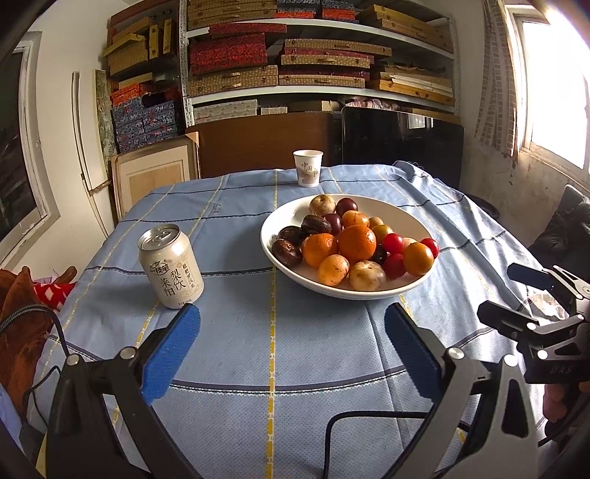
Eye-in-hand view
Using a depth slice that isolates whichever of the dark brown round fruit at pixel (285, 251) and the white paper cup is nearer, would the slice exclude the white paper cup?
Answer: yes
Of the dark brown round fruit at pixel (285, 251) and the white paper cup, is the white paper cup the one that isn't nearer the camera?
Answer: yes
